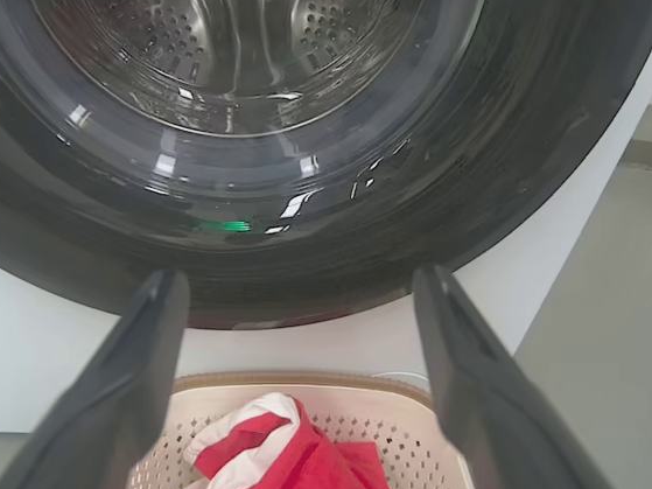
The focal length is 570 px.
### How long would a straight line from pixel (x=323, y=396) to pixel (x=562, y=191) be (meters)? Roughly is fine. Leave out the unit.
0.27

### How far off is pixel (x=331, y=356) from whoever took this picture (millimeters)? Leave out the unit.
518

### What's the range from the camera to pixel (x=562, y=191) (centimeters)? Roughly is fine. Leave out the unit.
43

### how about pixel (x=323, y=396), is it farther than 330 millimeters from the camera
yes

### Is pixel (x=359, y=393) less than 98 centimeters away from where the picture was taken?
yes

